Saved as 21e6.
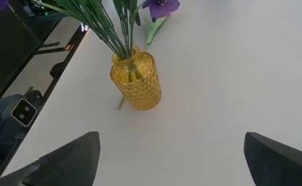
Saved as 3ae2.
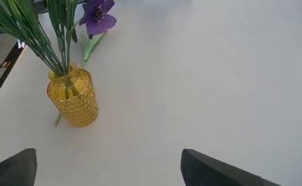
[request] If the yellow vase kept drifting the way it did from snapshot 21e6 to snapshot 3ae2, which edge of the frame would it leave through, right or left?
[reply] Left.
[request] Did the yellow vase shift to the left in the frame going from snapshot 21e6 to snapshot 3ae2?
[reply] Yes.
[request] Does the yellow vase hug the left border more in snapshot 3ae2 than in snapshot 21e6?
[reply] Yes.
